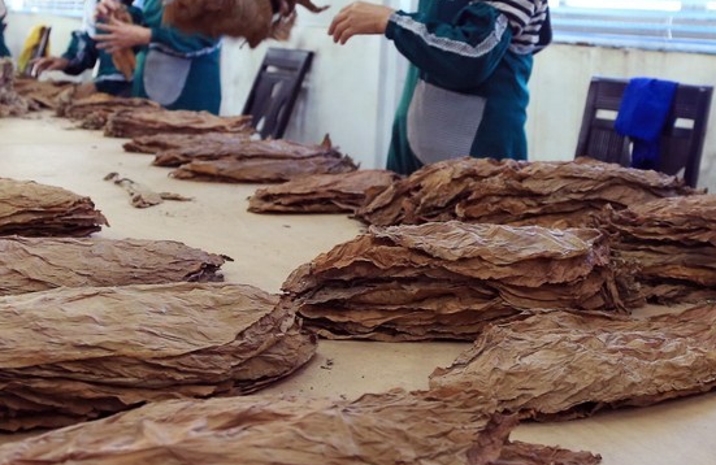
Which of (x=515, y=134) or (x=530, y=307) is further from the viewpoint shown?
(x=515, y=134)

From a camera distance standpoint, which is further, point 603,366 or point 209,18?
point 209,18

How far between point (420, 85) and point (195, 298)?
5.27ft

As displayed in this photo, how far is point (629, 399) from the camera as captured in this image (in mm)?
1130

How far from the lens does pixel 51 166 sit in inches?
106

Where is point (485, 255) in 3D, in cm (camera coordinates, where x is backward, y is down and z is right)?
(-137, 3, 17)

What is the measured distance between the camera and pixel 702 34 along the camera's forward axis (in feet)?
12.7

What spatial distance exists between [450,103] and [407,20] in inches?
15.1

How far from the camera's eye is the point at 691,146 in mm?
3031

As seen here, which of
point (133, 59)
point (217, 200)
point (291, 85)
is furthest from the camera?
point (291, 85)

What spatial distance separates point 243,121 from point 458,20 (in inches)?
42.9

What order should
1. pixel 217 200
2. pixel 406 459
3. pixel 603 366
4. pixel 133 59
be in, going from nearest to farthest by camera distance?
pixel 406 459 < pixel 603 366 < pixel 217 200 < pixel 133 59

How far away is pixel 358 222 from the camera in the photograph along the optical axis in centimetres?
209

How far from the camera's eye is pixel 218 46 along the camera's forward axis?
4301 mm

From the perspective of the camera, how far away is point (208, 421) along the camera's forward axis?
845 mm

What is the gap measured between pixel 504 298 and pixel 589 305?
134mm

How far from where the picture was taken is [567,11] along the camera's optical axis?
4620 millimetres

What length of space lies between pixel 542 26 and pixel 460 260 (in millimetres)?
1393

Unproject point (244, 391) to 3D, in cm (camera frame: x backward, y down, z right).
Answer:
(-114, 17, -12)

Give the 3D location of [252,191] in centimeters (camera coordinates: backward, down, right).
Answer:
(-243, -10, -24)

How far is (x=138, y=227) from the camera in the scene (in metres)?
1.97

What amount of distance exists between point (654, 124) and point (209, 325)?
7.49ft

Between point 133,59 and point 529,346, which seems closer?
point 529,346
